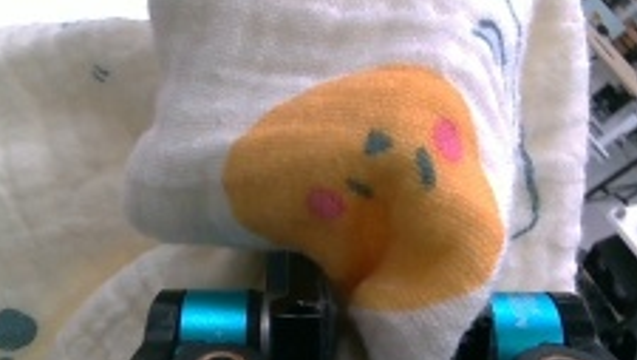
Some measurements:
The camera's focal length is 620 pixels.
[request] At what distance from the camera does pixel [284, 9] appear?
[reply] I'd estimate 3.5 in.
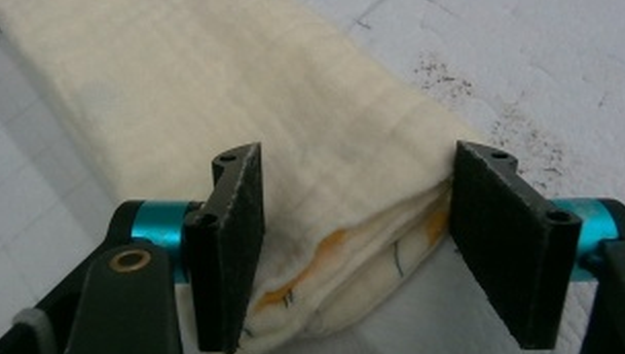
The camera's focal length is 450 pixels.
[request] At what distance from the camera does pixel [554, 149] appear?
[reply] I'd estimate 4.4 in.
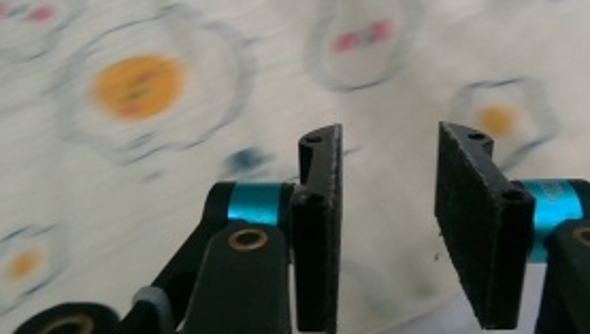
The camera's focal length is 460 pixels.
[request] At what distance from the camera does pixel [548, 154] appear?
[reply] I'd estimate 5.8 in.
